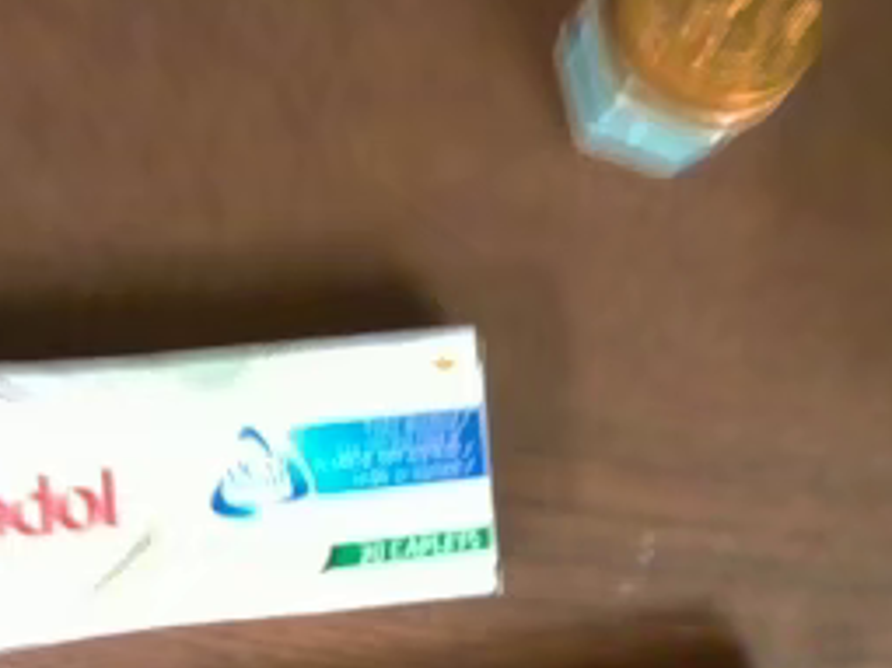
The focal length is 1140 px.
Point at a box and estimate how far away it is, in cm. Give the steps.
Location: (89, 498)
Opposite edges: (122, 358), (144, 627)
Apparent size = sqrt((144 - 122)^2 + (627 - 358)^2) = 270 px
True size ≈ 4.8 cm
Depth = focal length * true size / apparent size = 1140 * 4.8 / 270 = 20.3 cm
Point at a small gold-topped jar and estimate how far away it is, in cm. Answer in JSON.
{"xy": [694, 29], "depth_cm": 20.3}
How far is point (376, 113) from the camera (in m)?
0.242
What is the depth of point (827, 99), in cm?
26.4
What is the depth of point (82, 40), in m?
0.229
